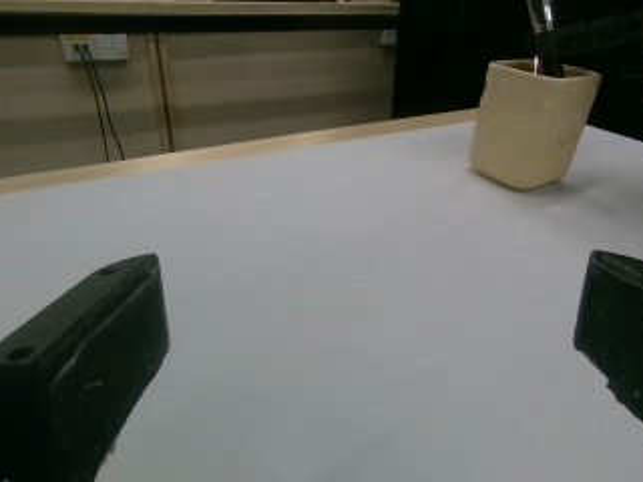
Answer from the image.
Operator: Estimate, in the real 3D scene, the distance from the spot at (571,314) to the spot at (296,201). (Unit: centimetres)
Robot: 23
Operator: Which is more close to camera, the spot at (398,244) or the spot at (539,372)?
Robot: spot at (539,372)
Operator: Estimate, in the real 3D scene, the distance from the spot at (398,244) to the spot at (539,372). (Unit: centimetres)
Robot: 14
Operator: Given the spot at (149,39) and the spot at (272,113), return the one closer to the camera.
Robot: spot at (149,39)
